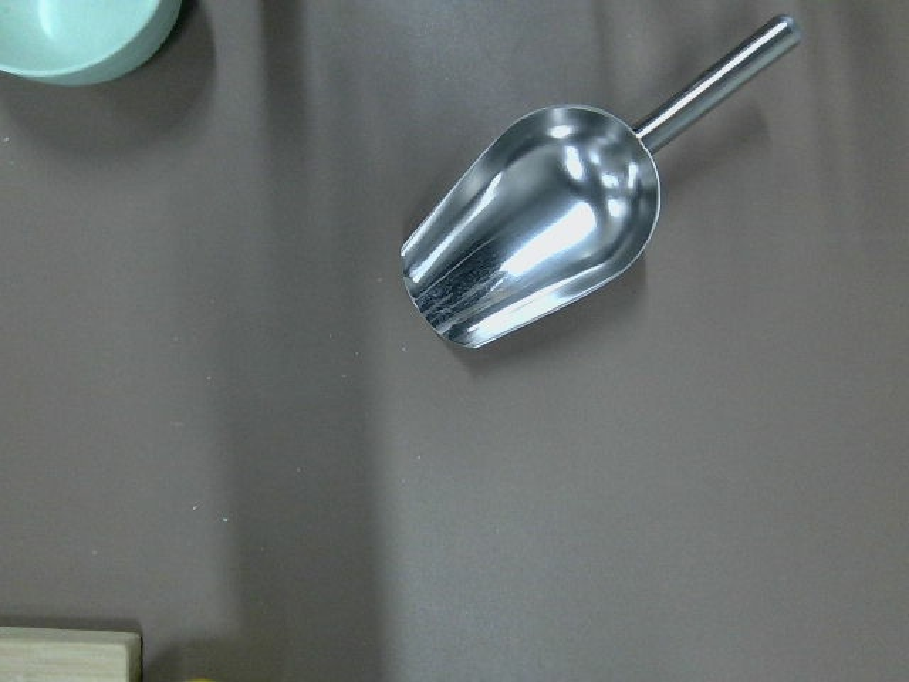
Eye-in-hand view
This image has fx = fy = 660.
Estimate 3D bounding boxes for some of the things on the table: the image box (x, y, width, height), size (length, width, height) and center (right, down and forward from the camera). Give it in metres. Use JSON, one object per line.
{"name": "metal scoop", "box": [401, 16, 400, 332], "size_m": [0.231, 0.093, 0.051], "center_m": [0.077, -0.085, 0.354]}

